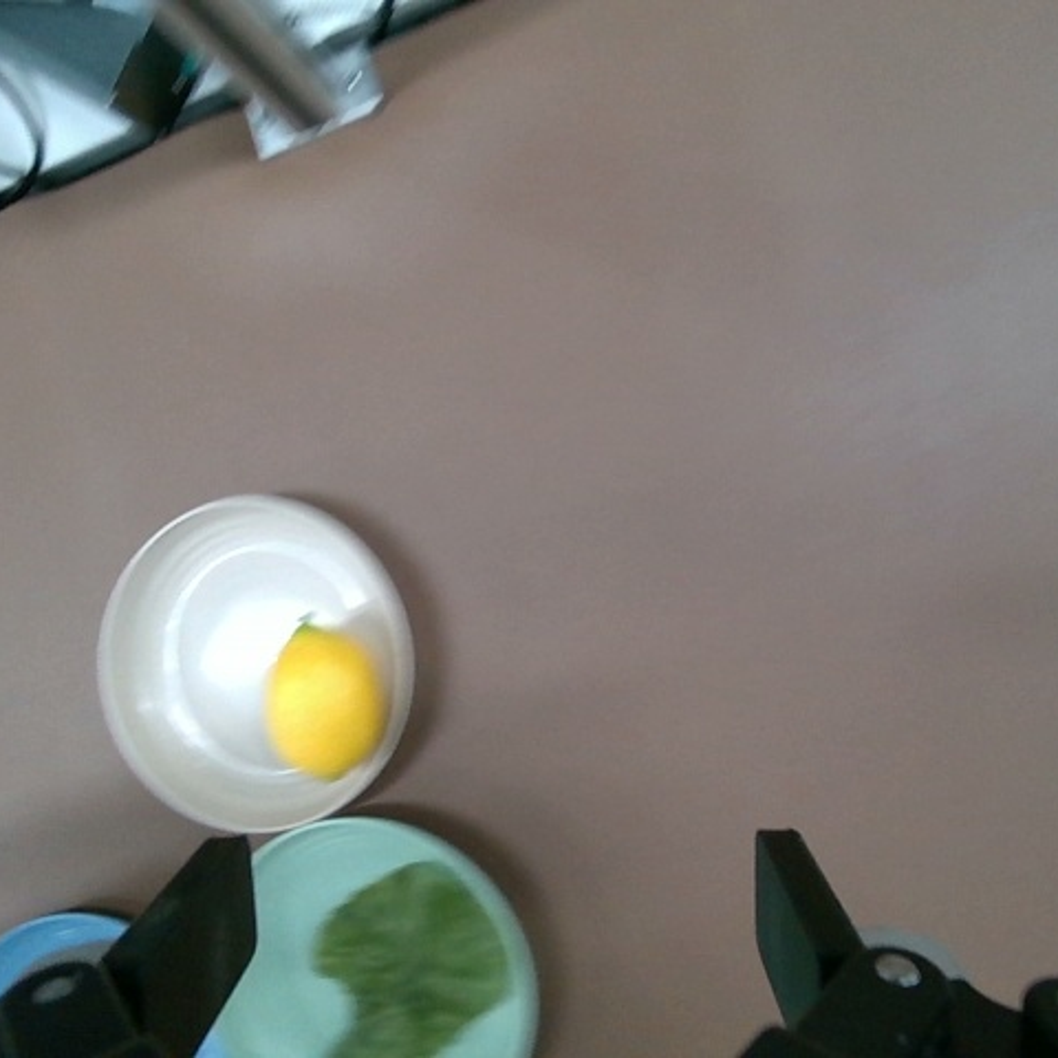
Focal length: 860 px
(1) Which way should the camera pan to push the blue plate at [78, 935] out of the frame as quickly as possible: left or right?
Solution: right
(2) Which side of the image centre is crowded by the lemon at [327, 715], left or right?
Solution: left
